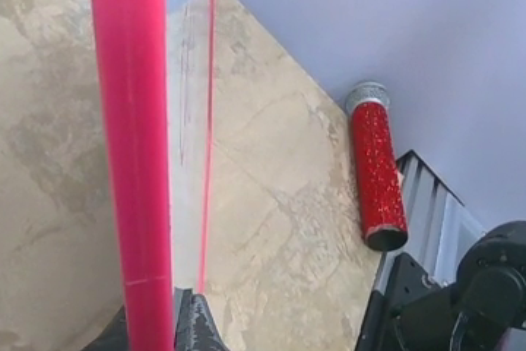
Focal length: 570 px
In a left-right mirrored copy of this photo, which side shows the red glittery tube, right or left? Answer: left
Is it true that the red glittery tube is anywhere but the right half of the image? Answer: no
